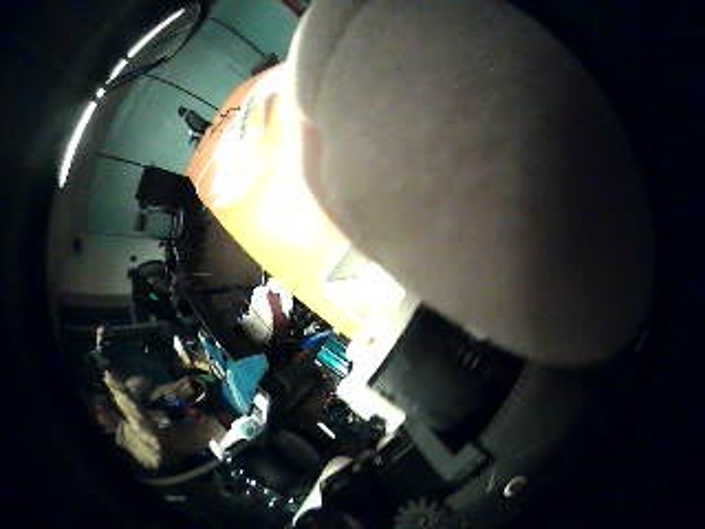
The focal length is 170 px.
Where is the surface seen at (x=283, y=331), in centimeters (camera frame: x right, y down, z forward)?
(-45.3, 49.3, 102.8)

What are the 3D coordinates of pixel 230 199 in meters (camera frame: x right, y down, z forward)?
(-0.586, -0.296, 0.674)

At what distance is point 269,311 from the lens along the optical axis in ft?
3.39

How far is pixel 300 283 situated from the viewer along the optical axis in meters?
0.48

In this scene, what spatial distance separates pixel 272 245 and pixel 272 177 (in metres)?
0.27

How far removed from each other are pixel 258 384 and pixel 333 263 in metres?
0.49

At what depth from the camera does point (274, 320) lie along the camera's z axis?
3.347 ft

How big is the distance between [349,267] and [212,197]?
39.78 inches

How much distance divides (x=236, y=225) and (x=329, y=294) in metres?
0.62

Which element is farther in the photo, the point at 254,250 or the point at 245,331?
the point at 245,331

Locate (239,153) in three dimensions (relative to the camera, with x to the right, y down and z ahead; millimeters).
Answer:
(-602, -581, 692)

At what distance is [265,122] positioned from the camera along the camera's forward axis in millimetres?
629

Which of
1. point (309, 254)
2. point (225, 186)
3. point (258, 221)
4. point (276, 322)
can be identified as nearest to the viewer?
point (309, 254)

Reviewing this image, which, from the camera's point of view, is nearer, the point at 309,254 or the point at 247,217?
the point at 309,254

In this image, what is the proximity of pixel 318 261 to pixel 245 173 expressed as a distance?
0.60 metres

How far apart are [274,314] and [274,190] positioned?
0.82m

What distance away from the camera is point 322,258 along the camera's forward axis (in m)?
0.46

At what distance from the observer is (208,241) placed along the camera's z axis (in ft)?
7.25

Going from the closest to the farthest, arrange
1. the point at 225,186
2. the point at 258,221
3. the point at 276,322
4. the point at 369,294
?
1. the point at 369,294
2. the point at 258,221
3. the point at 225,186
4. the point at 276,322

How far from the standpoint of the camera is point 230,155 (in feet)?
2.41

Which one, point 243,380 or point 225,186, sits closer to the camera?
point 243,380

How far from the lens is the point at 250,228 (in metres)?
0.59

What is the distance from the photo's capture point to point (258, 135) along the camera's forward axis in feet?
2.08
